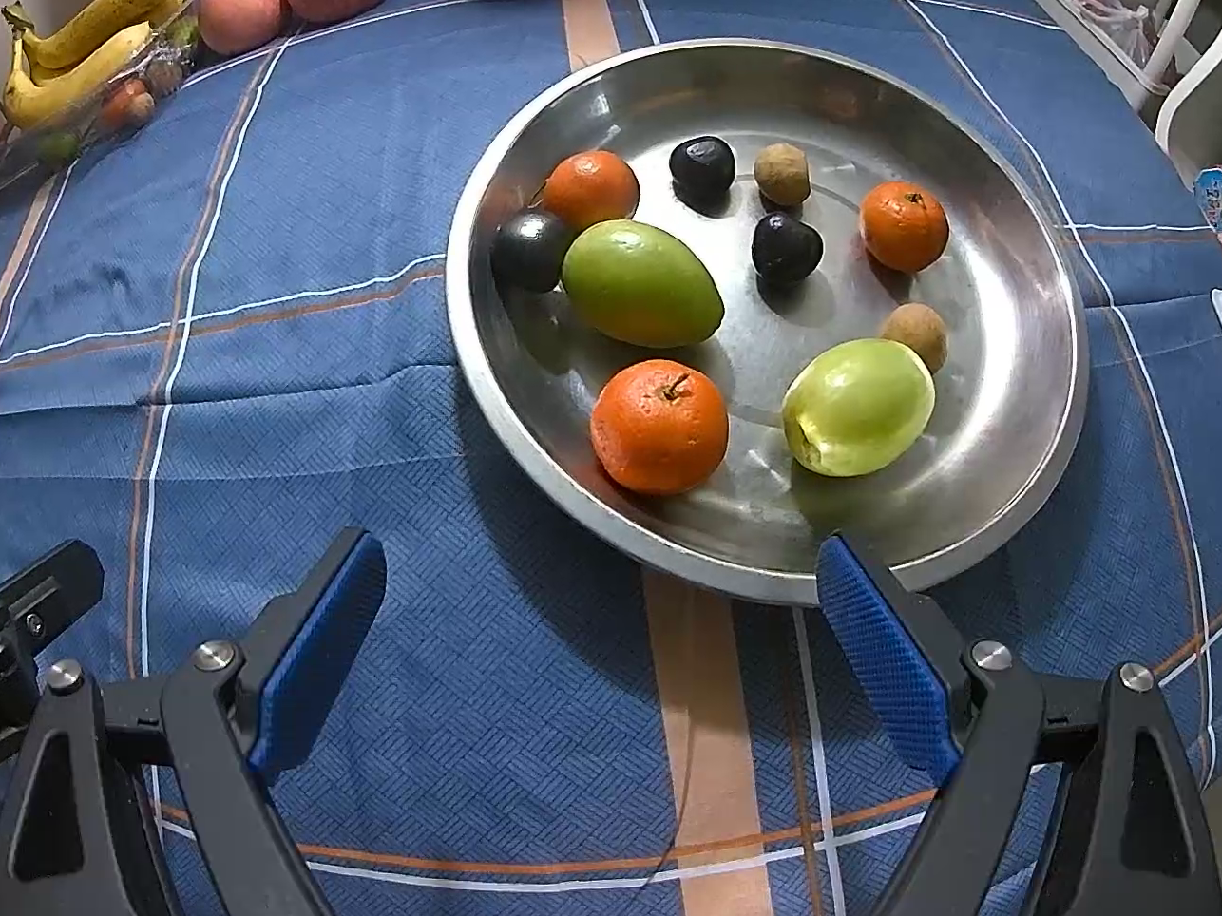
**What's the dark wrinkled fruit at (787, 247)'s width (m)?**
0.025

**Between the steel bowl at (992, 453) and the small brown fruit at (913, 325), how far is it (m)?**
0.052

**Depth of the small brown fruit at (913, 325) from the viewer (m)?**
0.174

